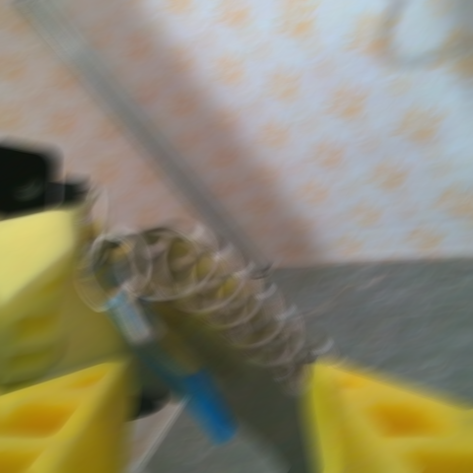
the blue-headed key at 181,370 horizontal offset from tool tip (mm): left: 11
